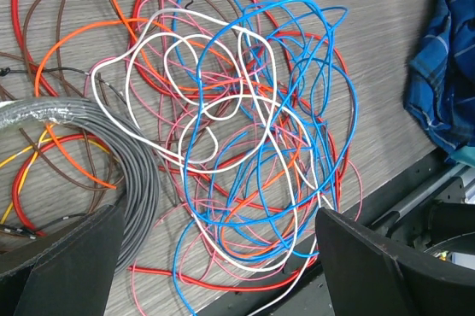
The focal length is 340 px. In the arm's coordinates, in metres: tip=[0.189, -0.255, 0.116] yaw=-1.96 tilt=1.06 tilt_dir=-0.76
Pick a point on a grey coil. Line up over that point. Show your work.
Grey coil: pixel (55, 138)
Going straight down, the gripper lands at: (148, 209)
Error right in the picture ≈ -0.056 m
Error up in the picture ≈ 0.043 m
Picture right, in the arm's axes = (cos(yaw), sin(yaw)) = (cos(-1.96), sin(-1.96)) = (-0.379, -0.925)
Picture up, in the arm's axes = (-sin(yaw), cos(yaw)) = (0.925, -0.379)
Move = error right × picture right + error up × picture up = -0.056 × (-0.379, -0.925) + 0.043 × (0.925, -0.379) = (0.061, 0.036) m
Goal = tip + move = (0.189, -0.255) + (0.061, 0.036) = (0.250, -0.219) m
Distance to move = √(0.061² + 0.036²) = 0.071 m
Lined up before the move (within 0.02 m)? 0.071 ≥ 0.02, so no
